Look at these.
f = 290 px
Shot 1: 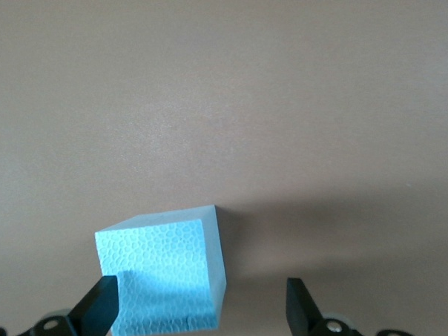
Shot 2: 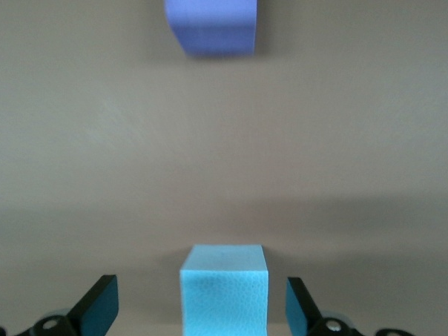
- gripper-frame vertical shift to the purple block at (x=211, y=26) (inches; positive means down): -6.3
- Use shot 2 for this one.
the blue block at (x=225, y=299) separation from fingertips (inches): 1.4
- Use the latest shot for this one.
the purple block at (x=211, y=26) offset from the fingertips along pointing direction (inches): 1.9
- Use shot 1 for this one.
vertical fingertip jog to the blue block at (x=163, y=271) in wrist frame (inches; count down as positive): -0.6
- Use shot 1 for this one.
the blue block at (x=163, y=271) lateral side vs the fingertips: left
